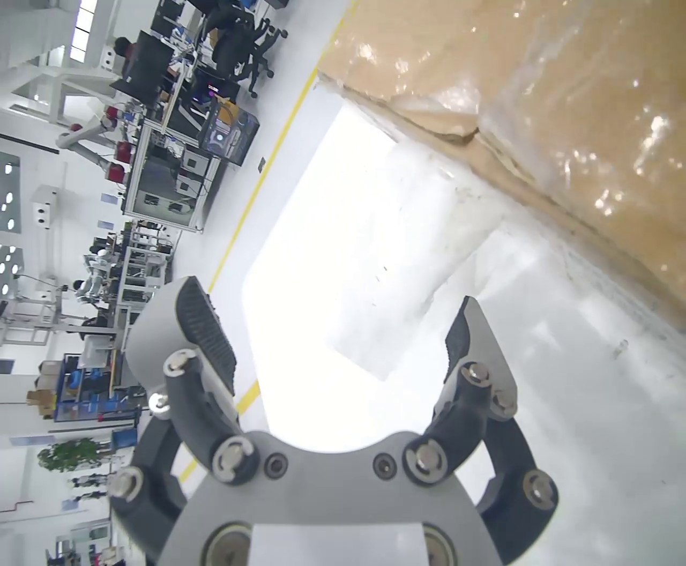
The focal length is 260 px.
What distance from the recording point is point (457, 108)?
0.244ft

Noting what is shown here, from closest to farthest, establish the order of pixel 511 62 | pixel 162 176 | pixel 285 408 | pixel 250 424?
1. pixel 511 62
2. pixel 285 408
3. pixel 250 424
4. pixel 162 176

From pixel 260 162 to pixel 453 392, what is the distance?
2.566m

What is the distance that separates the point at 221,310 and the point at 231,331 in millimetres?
351

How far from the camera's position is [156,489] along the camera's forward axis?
0.216 ft

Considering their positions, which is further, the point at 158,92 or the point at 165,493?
the point at 158,92

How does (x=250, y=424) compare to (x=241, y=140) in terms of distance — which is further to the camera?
(x=241, y=140)

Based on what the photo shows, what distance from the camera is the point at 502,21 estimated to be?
0.066 m

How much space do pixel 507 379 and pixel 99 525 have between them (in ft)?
25.260

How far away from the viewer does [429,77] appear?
8.4cm

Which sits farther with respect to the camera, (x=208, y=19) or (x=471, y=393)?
(x=208, y=19)

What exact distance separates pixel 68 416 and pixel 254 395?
181.76 inches

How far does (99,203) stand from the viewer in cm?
498.9

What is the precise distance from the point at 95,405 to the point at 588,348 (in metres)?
5.958

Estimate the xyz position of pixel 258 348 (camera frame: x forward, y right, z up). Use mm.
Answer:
(490, -145, -118)

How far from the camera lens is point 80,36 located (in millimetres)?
4047

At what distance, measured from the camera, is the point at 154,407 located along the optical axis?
78 mm

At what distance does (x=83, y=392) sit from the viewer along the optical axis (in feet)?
12.906

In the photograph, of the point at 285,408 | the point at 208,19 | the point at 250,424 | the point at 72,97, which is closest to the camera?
the point at 285,408

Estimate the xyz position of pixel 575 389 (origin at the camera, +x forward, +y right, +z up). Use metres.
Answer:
(0.157, 0.158, -0.068)

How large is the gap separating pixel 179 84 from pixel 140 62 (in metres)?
0.631

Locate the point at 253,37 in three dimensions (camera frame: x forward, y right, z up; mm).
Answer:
(2405, -811, 2488)

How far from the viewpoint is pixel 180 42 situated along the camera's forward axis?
3.731 meters
